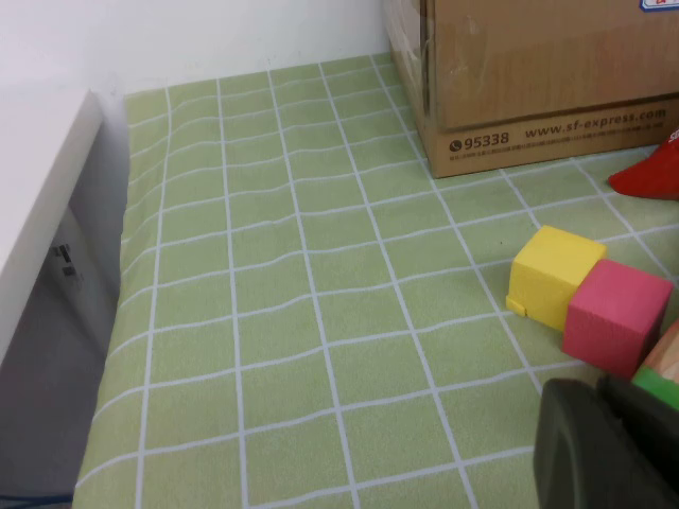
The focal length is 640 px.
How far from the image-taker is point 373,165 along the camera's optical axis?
46.8 centimetres

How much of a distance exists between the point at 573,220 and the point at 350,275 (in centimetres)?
14.4

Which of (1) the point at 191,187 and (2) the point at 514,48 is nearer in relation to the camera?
(2) the point at 514,48

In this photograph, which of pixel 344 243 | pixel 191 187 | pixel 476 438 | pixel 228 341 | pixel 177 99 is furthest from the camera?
pixel 177 99

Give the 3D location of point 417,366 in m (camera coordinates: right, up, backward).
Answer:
(0.042, -0.053, -0.327)

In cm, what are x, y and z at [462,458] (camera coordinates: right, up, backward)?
(5.6, -8.8, -28.8)

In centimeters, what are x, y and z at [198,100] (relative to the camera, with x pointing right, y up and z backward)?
(-12.1, 14.5, -57.1)

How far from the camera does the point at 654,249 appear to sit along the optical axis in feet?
1.223

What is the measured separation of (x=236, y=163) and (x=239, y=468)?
0.849 ft

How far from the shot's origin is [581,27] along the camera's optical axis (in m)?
0.379

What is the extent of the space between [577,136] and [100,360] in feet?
1.929

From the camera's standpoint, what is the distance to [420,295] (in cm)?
36.5

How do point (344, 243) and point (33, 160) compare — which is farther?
point (33, 160)

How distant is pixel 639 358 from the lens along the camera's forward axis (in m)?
0.296

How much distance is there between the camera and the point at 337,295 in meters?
0.371

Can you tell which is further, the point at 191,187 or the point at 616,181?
the point at 191,187

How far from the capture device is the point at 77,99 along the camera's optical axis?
57.5cm

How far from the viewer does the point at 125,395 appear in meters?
0.335

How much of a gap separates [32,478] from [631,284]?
34.79 inches

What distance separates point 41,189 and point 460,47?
0.311m

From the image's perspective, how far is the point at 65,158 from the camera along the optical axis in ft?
1.688

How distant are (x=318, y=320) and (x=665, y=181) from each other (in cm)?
22.3

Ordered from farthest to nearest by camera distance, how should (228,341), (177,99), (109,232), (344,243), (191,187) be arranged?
1. (109,232)
2. (177,99)
3. (191,187)
4. (344,243)
5. (228,341)
